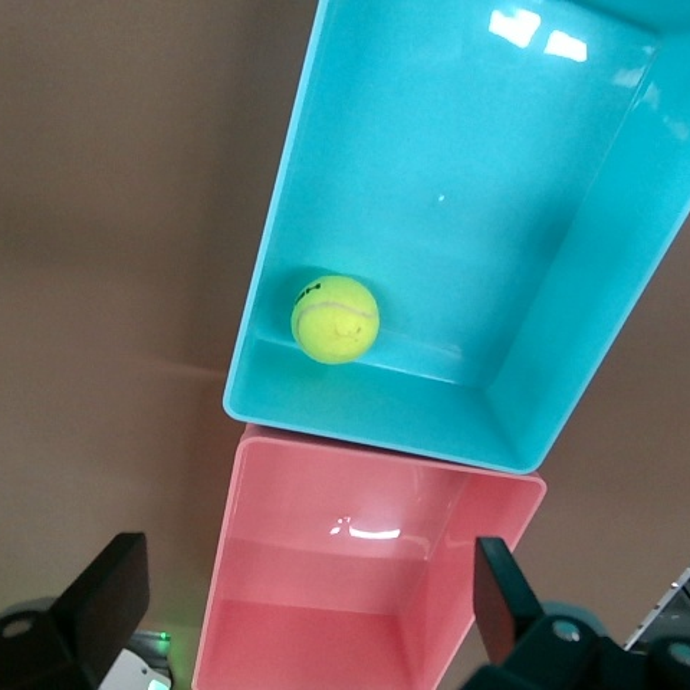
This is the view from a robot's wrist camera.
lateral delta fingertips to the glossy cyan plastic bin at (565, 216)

17.7 cm to the right

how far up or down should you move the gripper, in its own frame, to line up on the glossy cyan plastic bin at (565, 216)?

12.9 cm up

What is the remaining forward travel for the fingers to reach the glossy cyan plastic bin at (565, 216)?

Roughly 27.9 cm

